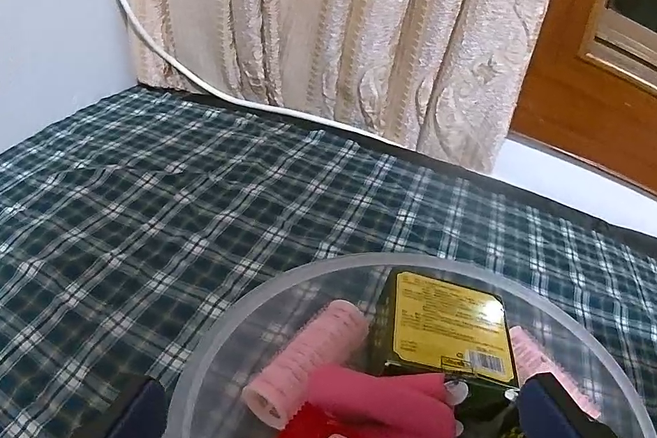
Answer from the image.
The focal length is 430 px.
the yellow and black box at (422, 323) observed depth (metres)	0.193
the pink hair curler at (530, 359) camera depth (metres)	0.205
